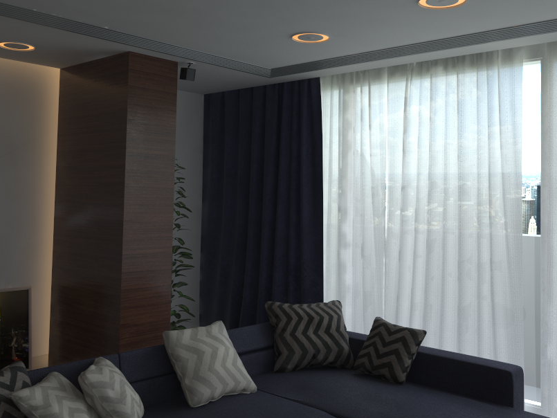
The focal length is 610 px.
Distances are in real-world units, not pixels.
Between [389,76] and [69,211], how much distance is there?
9.36 ft

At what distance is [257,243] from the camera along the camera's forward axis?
589 cm

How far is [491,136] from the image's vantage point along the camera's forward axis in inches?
170

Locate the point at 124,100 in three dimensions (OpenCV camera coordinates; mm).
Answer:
(-1145, -808, 4518)

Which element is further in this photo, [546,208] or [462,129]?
[462,129]

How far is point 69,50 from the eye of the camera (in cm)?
453

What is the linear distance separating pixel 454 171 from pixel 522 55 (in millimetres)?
958

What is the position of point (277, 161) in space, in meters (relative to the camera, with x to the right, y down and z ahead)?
(-0.01, -0.45, 5.73)

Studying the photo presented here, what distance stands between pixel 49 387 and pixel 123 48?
2513 mm

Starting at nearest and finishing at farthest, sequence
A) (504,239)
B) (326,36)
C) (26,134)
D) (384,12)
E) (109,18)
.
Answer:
(384,12), (109,18), (326,36), (504,239), (26,134)

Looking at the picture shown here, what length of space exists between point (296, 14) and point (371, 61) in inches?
50.7

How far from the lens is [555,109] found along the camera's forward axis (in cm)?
401

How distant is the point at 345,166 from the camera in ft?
17.2

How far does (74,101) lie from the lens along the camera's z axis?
5.02 meters

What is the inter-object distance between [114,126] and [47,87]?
3.56 ft

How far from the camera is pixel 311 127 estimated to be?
5455 mm

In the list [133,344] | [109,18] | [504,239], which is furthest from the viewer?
[133,344]

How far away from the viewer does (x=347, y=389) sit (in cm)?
375

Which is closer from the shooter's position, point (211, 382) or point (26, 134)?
point (211, 382)

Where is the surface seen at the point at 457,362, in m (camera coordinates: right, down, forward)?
(1.11, 0.95, 3.87)

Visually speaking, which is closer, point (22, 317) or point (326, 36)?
point (326, 36)

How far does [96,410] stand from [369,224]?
2.80 metres

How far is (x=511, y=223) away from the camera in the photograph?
14.1ft
